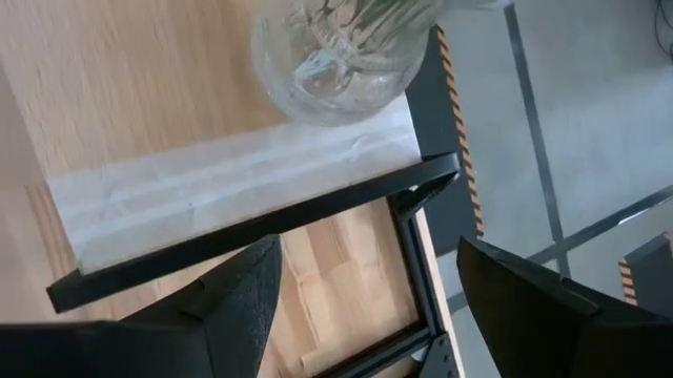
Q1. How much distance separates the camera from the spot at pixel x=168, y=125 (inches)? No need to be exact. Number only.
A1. 7

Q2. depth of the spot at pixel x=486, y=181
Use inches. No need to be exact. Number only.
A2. 62

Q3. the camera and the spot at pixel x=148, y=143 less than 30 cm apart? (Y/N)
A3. Y

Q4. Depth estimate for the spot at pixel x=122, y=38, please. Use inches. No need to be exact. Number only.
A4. 6

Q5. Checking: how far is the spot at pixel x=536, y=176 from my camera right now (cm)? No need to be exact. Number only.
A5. 168

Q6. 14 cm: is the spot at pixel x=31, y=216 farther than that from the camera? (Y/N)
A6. Y

